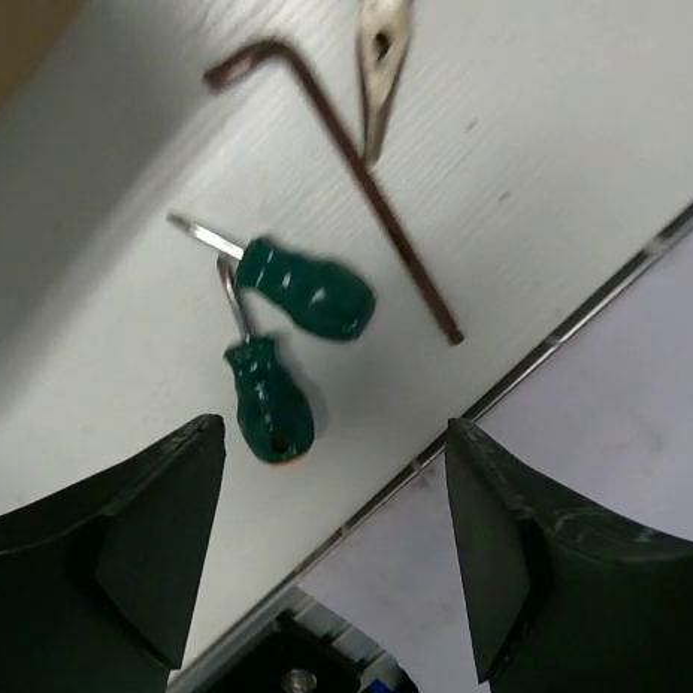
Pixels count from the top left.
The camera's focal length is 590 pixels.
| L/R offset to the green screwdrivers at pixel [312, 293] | left: 1.2cm |
